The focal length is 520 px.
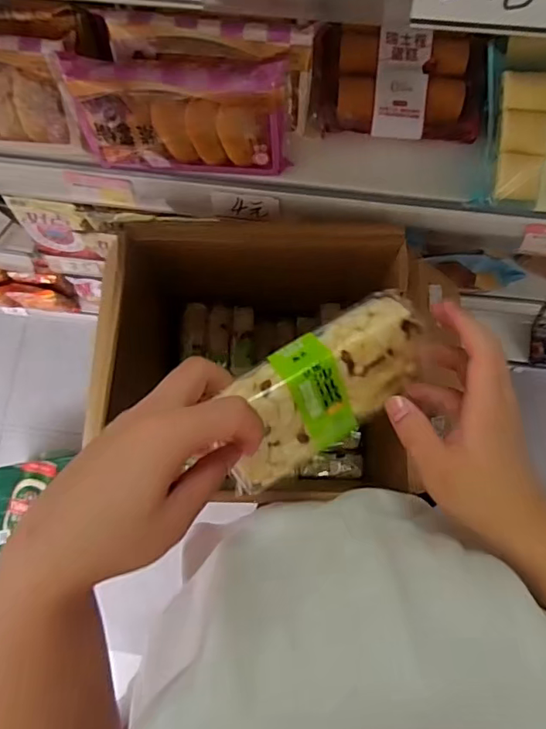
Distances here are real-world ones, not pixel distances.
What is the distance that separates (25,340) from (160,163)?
122.7 cm

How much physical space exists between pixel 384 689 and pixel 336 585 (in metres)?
0.08

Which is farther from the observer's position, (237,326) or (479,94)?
(237,326)

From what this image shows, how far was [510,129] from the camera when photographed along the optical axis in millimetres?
429

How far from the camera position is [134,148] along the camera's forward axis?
48.4cm

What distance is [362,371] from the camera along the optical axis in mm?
352

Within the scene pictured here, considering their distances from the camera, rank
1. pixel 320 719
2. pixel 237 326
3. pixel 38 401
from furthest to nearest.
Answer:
pixel 38 401 → pixel 237 326 → pixel 320 719

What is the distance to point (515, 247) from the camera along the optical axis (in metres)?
0.50

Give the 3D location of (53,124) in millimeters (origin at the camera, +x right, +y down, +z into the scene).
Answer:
(-203, -224, 485)

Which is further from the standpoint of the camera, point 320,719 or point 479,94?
point 479,94

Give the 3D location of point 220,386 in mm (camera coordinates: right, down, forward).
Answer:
(-33, 13, 342)

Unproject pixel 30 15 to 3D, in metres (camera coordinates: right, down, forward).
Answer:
(-0.212, -0.306, 0.448)

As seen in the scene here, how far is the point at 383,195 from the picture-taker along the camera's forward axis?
0.49 m

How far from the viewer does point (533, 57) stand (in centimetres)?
40.9

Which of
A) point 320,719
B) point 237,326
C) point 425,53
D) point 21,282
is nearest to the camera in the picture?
point 320,719

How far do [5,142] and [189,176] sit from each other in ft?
0.57

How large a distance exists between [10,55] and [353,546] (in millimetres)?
488

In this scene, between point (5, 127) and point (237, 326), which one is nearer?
point (5, 127)

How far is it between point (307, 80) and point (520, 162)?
0.673ft

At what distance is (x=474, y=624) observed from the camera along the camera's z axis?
0.28 metres

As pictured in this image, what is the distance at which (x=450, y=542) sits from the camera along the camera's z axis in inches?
14.96

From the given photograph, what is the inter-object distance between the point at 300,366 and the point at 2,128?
0.39m

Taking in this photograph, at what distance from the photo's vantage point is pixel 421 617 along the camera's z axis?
28.2 centimetres
